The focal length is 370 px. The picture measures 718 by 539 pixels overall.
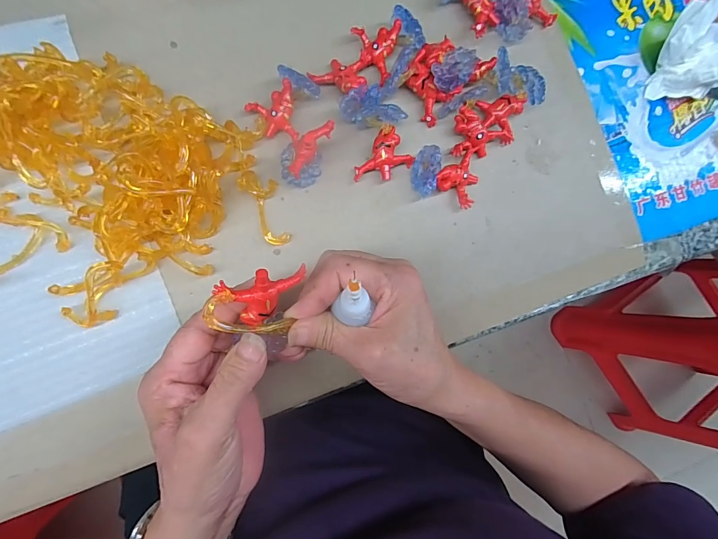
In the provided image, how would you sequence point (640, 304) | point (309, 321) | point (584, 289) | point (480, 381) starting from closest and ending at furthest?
point (309, 321)
point (480, 381)
point (584, 289)
point (640, 304)

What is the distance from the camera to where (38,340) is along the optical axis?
0.834 feet

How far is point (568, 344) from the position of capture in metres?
1.028

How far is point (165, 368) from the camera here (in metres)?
0.202

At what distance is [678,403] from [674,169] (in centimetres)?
104.1

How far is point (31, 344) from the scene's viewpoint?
0.253 m

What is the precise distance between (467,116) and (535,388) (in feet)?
3.229

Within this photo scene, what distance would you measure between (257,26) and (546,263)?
31.1cm

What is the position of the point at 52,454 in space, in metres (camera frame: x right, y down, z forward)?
(-0.212, 0.128, 0.255)

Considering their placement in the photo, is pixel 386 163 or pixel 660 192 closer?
pixel 386 163

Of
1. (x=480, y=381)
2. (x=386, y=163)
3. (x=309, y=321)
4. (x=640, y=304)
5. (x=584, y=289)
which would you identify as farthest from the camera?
(x=640, y=304)

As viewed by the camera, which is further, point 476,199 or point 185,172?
point 476,199

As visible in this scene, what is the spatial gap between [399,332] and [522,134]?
21.9 cm

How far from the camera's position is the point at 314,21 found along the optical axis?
0.305 meters

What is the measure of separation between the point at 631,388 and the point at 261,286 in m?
1.100

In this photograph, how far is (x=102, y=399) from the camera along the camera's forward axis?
259mm

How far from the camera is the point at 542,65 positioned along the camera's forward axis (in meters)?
0.324

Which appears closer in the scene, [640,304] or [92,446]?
[92,446]

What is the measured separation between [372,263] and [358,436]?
0.187m

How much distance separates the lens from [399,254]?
0.970 ft

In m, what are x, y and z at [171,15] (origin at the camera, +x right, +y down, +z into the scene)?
(-0.150, -0.203, 0.295)

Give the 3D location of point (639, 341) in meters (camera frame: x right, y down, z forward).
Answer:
(0.670, 0.172, 0.881)

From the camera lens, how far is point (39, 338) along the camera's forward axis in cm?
25.4
